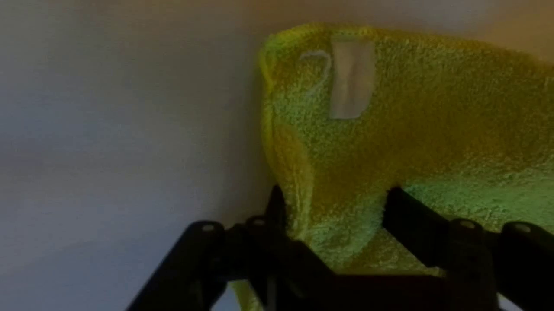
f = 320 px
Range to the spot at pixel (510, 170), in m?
Roughly 0.162 m from the viewpoint.

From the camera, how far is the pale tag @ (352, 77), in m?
Depth: 0.160 m.

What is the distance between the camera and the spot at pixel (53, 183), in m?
The camera is 0.168 m from the spot at pixel (53, 183).

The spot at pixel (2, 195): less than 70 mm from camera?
no

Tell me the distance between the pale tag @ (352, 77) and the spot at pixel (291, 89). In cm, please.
Around 3.2 cm.

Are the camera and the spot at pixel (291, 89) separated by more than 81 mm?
yes

